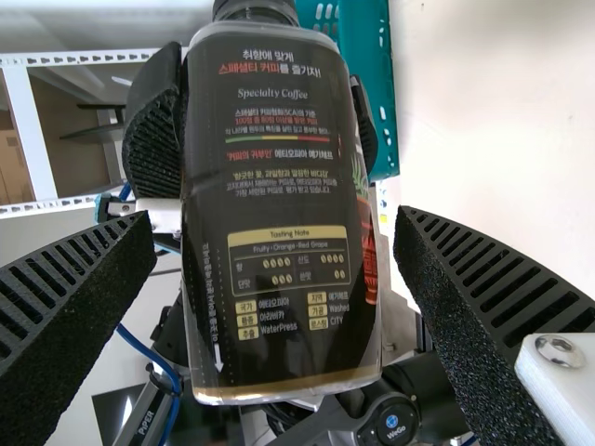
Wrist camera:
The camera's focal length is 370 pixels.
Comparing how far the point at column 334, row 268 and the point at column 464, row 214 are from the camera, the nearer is the point at column 334, row 268.
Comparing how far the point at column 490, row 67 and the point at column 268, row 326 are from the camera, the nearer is the point at column 268, row 326.
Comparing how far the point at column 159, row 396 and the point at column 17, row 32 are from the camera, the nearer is the point at column 159, row 396.
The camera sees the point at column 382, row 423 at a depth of 38.0 cm.
